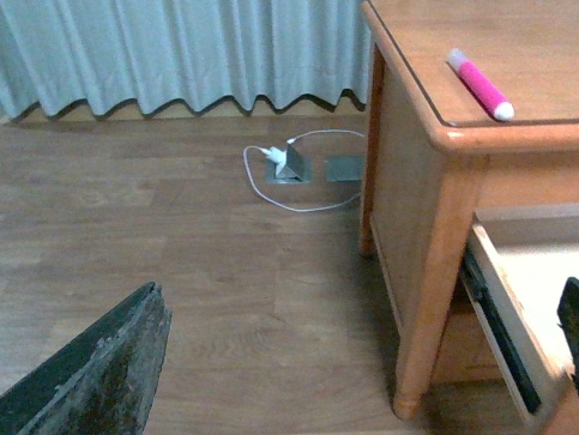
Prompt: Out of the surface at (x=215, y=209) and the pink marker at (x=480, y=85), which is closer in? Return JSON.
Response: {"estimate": "pink marker at (x=480, y=85)"}

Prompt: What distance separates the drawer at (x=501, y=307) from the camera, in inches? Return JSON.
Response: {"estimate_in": 16.4}

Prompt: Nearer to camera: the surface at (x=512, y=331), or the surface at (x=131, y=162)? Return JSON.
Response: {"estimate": "surface at (x=512, y=331)"}

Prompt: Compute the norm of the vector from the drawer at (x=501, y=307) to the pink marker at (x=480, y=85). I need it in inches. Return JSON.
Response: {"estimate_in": 7.7}

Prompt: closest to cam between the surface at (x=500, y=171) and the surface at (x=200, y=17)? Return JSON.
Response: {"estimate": "surface at (x=500, y=171)"}

